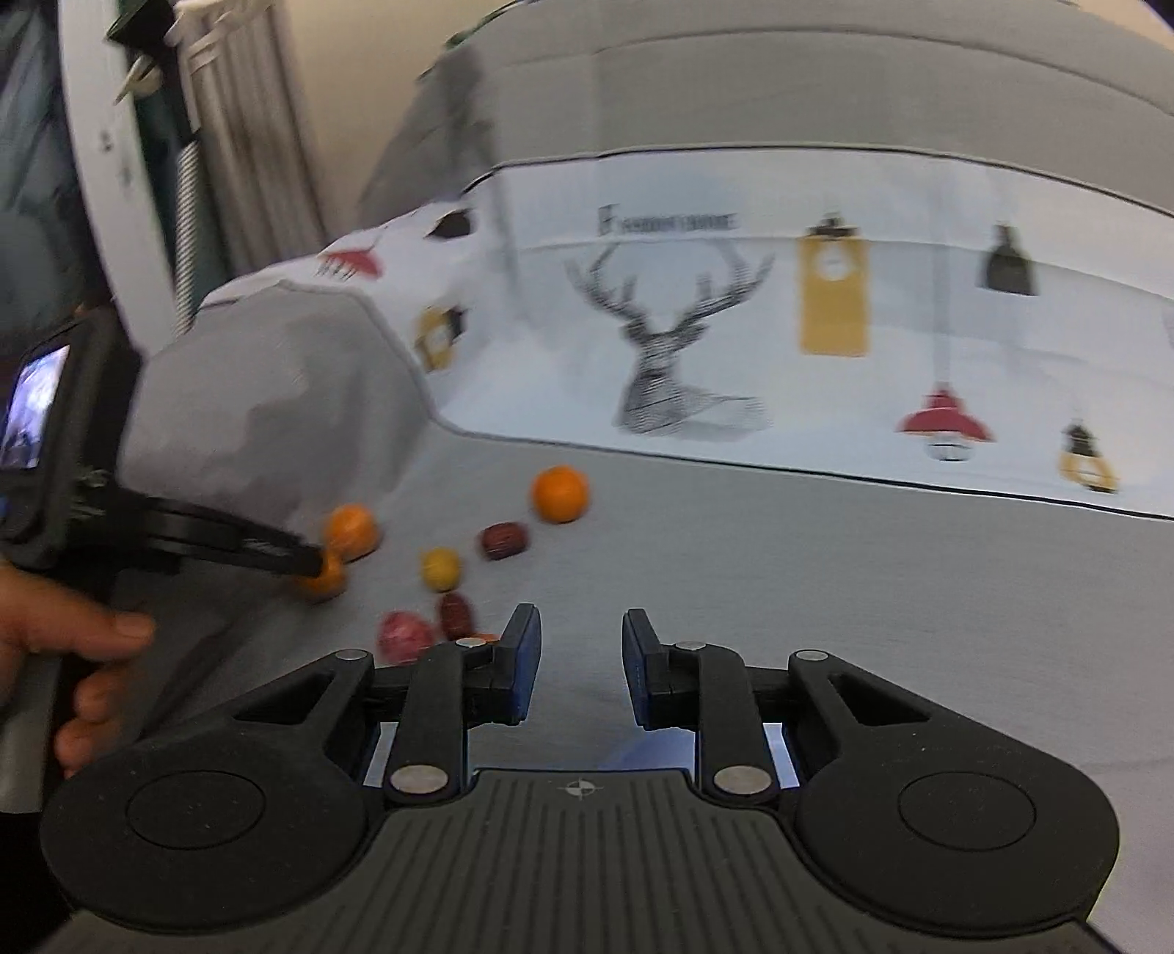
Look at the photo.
The orange @ (560,494) is approximately 38 millimeters in width.
Out of the orange @ (560,494) and the deer, closest to the camera is the orange.
